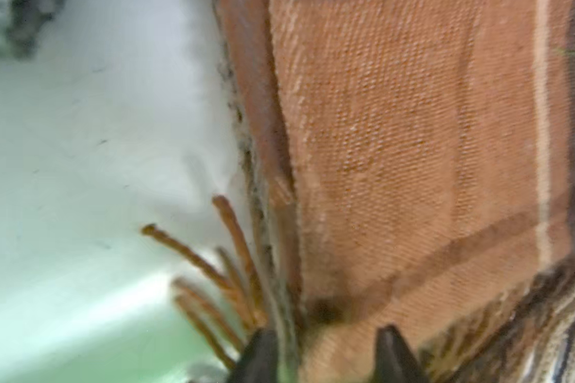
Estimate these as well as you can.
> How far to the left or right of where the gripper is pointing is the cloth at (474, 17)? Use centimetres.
It's 4.6 centimetres to the right.
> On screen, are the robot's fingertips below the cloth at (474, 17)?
Yes.
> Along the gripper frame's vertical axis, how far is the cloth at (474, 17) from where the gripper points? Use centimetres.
It's 7.3 centimetres up.
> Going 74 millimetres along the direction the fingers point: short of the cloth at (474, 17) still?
No
